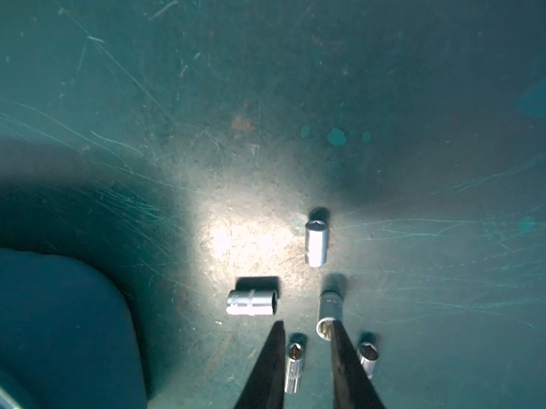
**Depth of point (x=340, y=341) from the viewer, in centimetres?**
Close to 8.7 centimetres.

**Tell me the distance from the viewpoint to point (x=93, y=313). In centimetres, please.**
About 14.5 centimetres from the camera.

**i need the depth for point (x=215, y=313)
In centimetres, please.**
About 16.3 centimetres from the camera.

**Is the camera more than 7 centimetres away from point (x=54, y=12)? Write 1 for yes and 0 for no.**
1

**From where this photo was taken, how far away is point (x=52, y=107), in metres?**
0.139 metres.

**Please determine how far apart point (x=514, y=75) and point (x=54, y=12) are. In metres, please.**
0.200 metres or so.

